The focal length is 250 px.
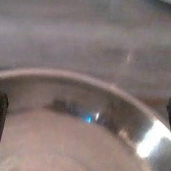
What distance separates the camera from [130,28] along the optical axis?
1.033 feet

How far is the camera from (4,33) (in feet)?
0.807

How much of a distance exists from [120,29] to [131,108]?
136mm

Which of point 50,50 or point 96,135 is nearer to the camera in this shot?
point 96,135

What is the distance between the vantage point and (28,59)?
0.224 m

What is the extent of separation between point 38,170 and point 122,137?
2.60 inches

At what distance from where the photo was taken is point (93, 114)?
18.8cm

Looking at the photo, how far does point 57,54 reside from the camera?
0.241 meters

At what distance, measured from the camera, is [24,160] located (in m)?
0.147

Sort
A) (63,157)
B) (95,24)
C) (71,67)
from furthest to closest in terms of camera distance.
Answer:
1. (95,24)
2. (71,67)
3. (63,157)

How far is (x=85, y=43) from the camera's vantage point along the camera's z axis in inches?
10.46

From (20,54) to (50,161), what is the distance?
113mm

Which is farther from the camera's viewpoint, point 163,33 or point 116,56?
point 163,33

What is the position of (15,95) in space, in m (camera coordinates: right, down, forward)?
(-0.046, 0.006, 0.161)

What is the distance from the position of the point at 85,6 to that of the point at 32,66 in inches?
5.91

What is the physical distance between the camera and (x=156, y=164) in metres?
0.172

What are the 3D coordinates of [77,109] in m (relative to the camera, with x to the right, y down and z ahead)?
(-0.006, 0.018, 0.183)

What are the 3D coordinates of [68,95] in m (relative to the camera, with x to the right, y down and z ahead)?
(-0.013, 0.007, 0.181)

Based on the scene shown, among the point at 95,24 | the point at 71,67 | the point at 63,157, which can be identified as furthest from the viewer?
the point at 95,24

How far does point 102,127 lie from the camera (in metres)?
0.184

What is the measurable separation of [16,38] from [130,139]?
0.473ft

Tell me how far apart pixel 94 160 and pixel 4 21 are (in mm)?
177

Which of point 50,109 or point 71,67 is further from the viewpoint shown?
point 71,67
